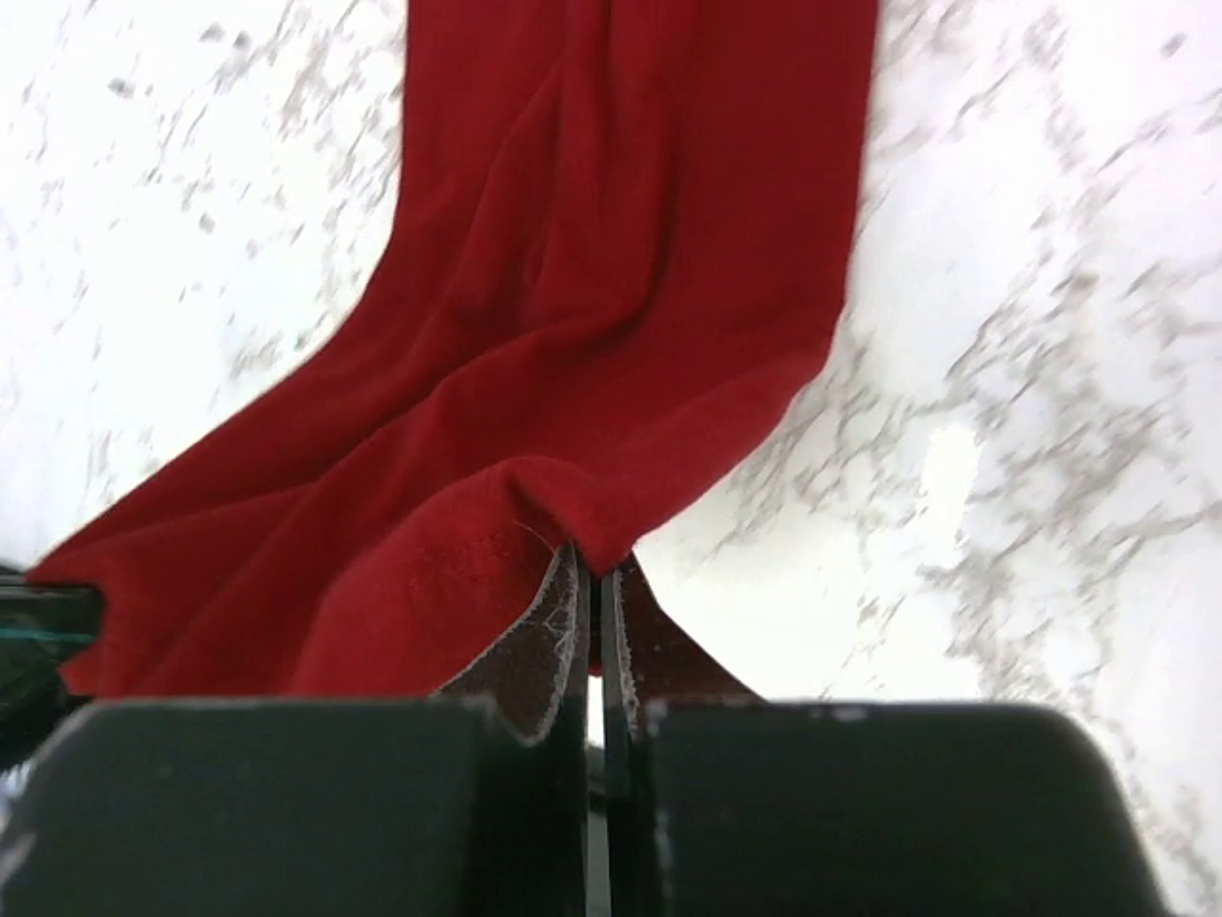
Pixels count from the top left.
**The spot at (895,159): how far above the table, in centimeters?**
0.0 cm

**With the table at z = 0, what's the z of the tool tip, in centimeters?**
17.4 cm

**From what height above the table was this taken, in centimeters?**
31.2 cm

